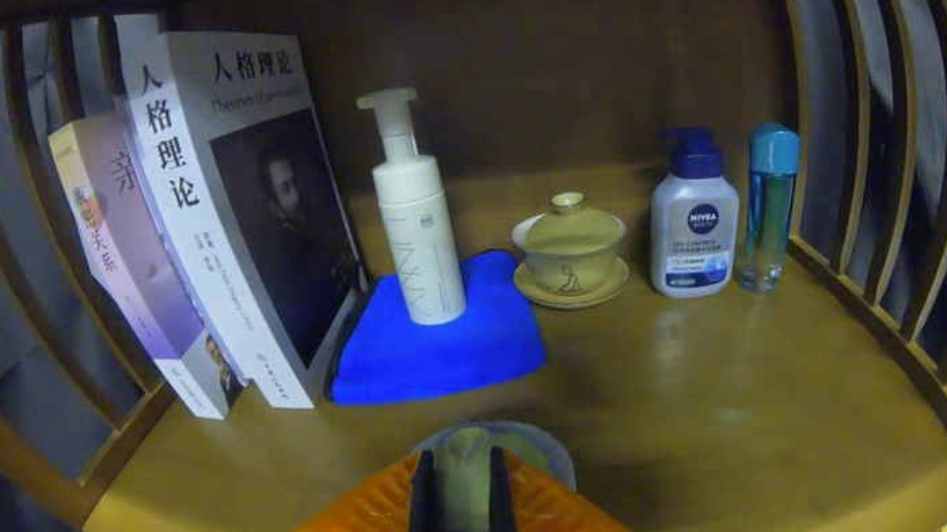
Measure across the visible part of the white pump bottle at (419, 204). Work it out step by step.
Real span ≈ 4.2 cm
Opposite edges: (380, 215), (446, 198)
Apparent span = √((446 - 380)² + (215 - 198)²) = 68 px
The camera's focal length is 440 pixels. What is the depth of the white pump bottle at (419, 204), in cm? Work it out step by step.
Depth = focal length × real span / apparent span = 440 × 4.2 / 68 = 27.2 cm
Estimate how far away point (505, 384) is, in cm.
25.8
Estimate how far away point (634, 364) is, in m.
0.253
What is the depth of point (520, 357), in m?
0.258
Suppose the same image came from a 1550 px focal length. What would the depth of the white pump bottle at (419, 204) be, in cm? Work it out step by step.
Depth = focal length × real span / apparent span = 1550 × 4.2 / 68 = 95.7 cm
